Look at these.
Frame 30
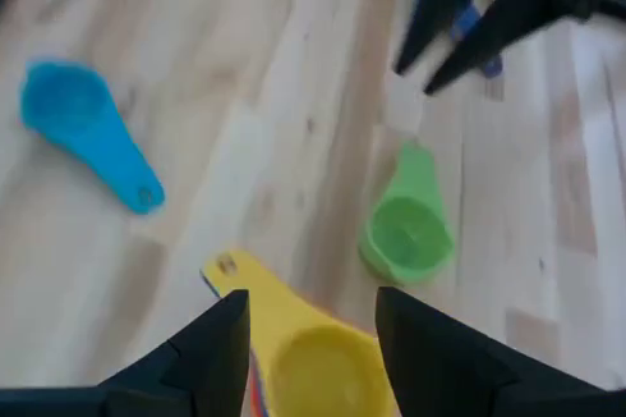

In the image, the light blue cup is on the left.
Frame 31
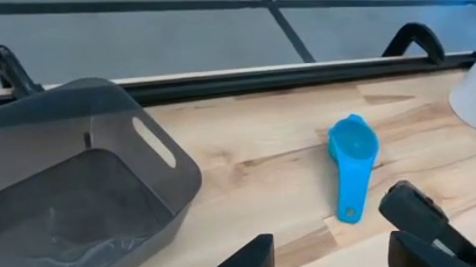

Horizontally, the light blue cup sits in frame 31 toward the right.
